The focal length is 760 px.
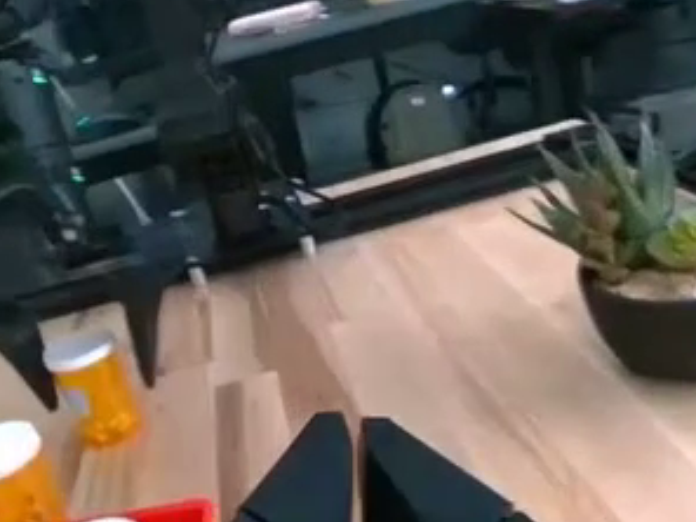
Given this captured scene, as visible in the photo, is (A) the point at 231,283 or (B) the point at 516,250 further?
(A) the point at 231,283

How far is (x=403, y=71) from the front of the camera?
3.856 m

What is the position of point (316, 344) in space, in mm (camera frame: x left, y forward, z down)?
(23, 543, 60)

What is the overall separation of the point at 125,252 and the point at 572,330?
28.2 centimetres

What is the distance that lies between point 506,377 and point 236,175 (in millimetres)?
351

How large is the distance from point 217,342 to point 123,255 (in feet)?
0.460

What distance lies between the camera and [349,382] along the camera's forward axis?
0.484m

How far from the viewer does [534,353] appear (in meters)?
0.468

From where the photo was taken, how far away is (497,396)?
436mm

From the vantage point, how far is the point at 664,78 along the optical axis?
364.9 centimetres

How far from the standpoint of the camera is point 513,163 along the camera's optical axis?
0.782m

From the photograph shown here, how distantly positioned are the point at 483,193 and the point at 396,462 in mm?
679

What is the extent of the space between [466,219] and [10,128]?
1.383 ft

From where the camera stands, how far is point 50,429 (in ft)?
1.666

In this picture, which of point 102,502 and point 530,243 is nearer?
point 102,502

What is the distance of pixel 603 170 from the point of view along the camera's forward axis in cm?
41.7

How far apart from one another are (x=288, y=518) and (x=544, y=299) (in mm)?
479

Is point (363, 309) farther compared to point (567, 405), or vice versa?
point (363, 309)

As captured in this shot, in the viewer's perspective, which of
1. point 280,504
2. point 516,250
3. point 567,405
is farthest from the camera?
point 516,250

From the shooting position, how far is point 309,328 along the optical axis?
569 mm

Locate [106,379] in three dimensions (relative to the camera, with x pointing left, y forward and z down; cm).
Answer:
(15.0, 46.1, 7.4)

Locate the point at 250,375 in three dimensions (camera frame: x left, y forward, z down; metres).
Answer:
(0.068, 0.522, 0.079)

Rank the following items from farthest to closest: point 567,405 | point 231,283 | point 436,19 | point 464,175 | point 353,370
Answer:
1. point 436,19
2. point 464,175
3. point 231,283
4. point 353,370
5. point 567,405
